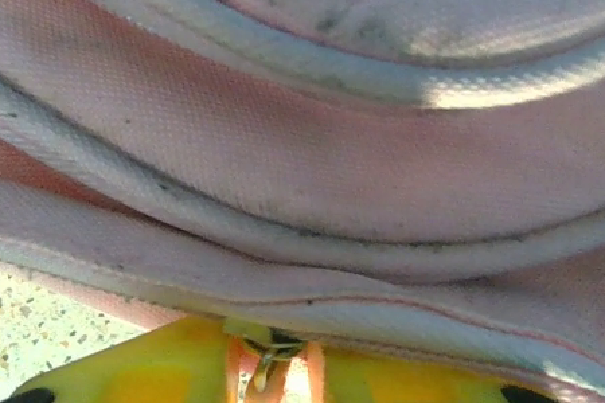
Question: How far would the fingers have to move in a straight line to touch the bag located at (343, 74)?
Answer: Roughly 5.1 cm.

